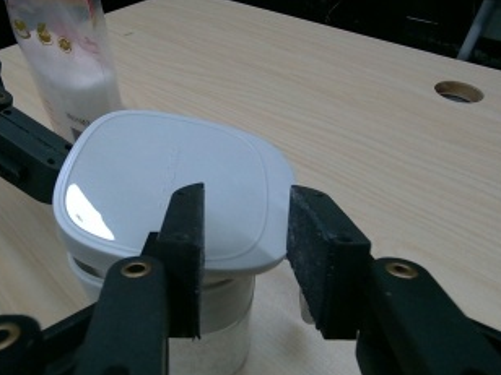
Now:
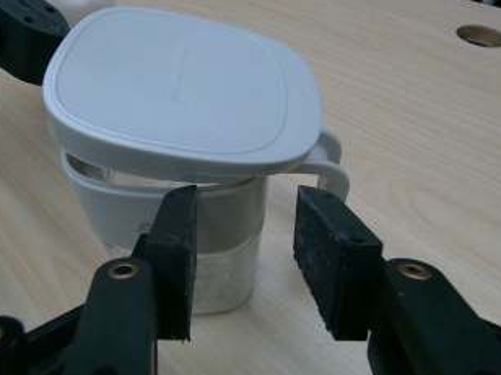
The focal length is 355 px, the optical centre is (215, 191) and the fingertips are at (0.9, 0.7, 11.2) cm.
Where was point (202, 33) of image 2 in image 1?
[196, 131]
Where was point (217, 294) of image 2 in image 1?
[211, 366]
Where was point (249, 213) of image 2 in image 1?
[241, 293]
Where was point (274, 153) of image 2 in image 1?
[256, 257]
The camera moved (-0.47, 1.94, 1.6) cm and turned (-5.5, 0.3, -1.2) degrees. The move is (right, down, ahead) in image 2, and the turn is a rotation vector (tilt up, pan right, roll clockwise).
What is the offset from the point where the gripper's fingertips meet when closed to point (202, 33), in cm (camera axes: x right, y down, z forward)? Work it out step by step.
In image 1: (196, 131)
Lens distortion: small
Corrected for the turn = (196, 131) rotated by (5.5, -0.3, 1.2) degrees = (195, 95)
Shift in y = 95 − 33 = 62 px
Pixels from centre = 95 − 191 = -96 px
Depth = (focal length × move down − pixels from centre × move ahead) ÷ shift = (355 × 1.94 − (-96) × 1.6) ÷ 62 = (688.7 − (-153.6)) ÷ 62 = 842.3 ÷ 62 = 13.6 cm
Right of the camera = (x − centre x) × depth ÷ focal length = (202 − 215) × 13.6 ÷ 355 = -0.5 cm
Down from the camera = (y − centre y) × depth ÷ focal length = (33 − 191) × 13.6 ÷ 355 = -6.1 cm
Offset = (right, down, depth) − fingertips = (-0.5, -6.1, 13.6) − (0.9, 0.7, 11.2) = (-1.4, -6.8, 2.4) cm
Between the fingers? no
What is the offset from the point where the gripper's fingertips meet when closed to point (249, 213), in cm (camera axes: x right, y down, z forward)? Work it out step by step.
In image 1: (241, 293)
Lens distortion: small
Corrected for the turn = (241, 293) rotated by (5.5, -0.3, 1.2) degrees = (237, 257)
Shift in y = 257 − 213 = 44 px
Pixels from centre = 257 − 191 = 66 px
Depth = (focal length × move down − pixels from centre × move ahead) ÷ shift = (355 × 1.94 − 66 × 1.6) ÷ 44 = (688.7 − 105.6) ÷ 44 = 583.1 ÷ 44 = 13.3 cm
Right of the camera = (x − centre x) × depth ÷ focal length = (249 − 215) × 13.3 ÷ 355 = 1.3 cm
Down from the camera = (y − centre y) × depth ÷ focal length = (213 − 191) × 13.3 ÷ 355 = 0.8 cm
Offset = (right, down, depth) − fingertips = (1.3, 0.8, 13.3) − (0.9, 0.7, 11.2) = (0.4, 0.1, 2.1) cm
Between the fingers? no
